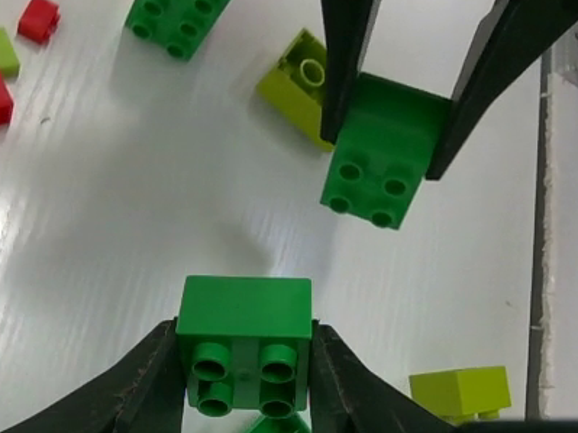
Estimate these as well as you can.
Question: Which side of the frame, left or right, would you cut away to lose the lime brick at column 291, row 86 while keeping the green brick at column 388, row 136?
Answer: Left.

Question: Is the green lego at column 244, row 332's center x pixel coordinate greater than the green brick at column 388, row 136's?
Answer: No.

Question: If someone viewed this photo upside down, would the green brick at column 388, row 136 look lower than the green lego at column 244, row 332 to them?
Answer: Yes.

